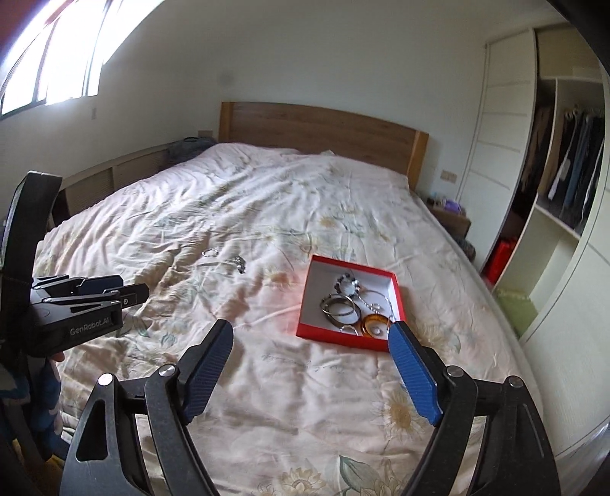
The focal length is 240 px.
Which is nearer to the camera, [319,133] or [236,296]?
[236,296]

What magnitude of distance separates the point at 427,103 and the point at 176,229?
2.136 metres

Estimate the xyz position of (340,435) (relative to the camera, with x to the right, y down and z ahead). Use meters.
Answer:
(0.039, 0.228, 0.243)

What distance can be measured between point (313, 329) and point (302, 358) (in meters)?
0.053

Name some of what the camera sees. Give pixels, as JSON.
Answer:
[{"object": "red box", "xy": [305, 301]}, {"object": "amber bangle", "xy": [376, 324]}, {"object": "beaded bracelet", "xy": [348, 284]}, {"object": "silver ring", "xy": [209, 252]}]

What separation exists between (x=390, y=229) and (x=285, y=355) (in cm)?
67.4

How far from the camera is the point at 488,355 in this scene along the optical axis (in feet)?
1.214

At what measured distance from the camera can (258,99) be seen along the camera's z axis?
1.711 m

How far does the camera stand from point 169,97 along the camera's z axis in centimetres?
142.0

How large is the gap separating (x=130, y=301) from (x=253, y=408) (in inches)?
8.64

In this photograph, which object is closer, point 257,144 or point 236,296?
point 236,296

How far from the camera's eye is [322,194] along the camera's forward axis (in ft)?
3.534

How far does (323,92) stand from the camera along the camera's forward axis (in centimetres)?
164.1

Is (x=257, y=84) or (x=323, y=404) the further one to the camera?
(x=257, y=84)

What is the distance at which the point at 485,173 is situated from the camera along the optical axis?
4.845ft

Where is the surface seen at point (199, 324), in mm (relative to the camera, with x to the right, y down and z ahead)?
(-201, 117, 382)

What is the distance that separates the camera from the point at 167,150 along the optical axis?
172.9 centimetres

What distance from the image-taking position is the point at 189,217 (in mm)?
686
